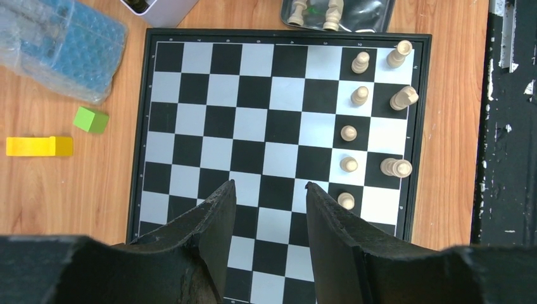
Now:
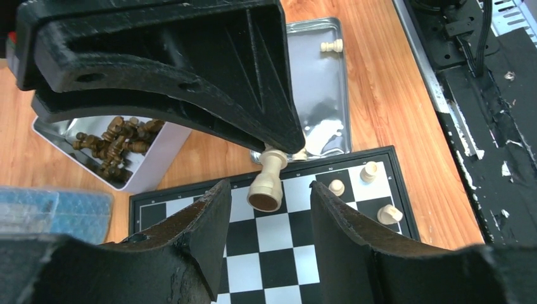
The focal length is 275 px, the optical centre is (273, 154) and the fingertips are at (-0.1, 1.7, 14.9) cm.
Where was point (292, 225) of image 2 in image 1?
[307, 92]
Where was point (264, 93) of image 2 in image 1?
out of view
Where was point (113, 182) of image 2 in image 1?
[131, 6]
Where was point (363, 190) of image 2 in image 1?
[385, 74]
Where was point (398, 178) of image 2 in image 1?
[423, 70]
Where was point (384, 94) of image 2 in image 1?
out of view
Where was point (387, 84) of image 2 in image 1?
out of view
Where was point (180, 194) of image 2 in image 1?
[199, 37]
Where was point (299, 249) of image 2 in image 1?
[307, 114]
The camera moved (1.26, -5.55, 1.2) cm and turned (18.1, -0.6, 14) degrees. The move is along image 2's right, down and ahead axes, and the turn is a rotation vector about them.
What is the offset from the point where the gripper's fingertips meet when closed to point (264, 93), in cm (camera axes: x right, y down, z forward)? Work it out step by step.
Same point in image 1: out of view, so can't triangulate
Estimated depth ≈ 13.4 cm
Right of the camera = (x - centre x) · depth / focal length = (264 - 273) · 13.4 / 275 = -0.4 cm
Down from the camera = (y - centre y) · depth / focal length = (93 - 154) · 13.4 / 275 = -3.0 cm
From the fingertips = (right, down, depth) - fingertips = (-0.4, -3.0, 13.4) - (-0.1, 1.7, 14.9) = (-0.3, -4.7, -1.5) cm
If I closed now, would that point be between the fingertips? no
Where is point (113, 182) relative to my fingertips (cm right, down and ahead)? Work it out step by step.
Same point in image 1: (131, 6)
Lens distortion: small
Corrected for the turn = (131, 6) rotated by (-18.1, 0.6, -14) degrees = (128, 138)
Disparity in y = 138 - 182 = -44 px
Pixels from centre = 138 - 154 = -16 px
Depth = (focal length · move down - pixels from centre · move ahead) / disparity = (275 · (-5.55) - (-16) · 1.2) / (-44) = (-1526.25 - (-19.2)) / (-44) = -1507.05 / (-44) = 34.3 cm
Right of the camera ≈ -20.2 cm
Down from the camera ≈ 3.5 cm
From the fingertips = (right, down, depth) - fingertips = (-20.2, 3.5, 34.3) - (-0.1, 1.7, 14.9) = (-20.1, 1.8, 19.4) cm
If I closed now, would that point be between the fingertips? no
